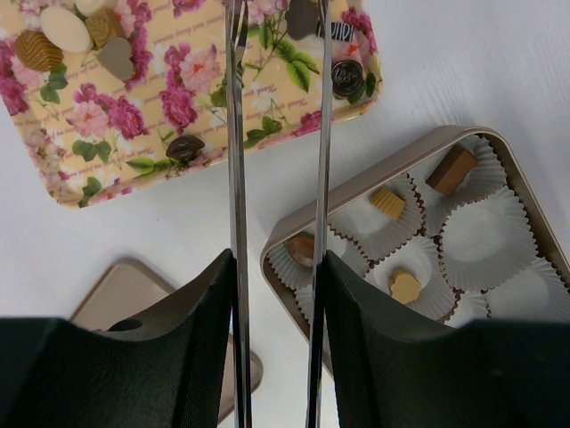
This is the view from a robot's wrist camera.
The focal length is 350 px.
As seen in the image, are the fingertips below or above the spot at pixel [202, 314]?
Above.

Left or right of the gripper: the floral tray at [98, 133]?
Left.

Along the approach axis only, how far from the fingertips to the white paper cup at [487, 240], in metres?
About 0.082m.

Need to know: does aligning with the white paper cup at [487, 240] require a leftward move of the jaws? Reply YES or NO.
NO.

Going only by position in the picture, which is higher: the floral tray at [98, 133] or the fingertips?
The floral tray at [98, 133].

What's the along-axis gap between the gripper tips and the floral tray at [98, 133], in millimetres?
About 165mm.

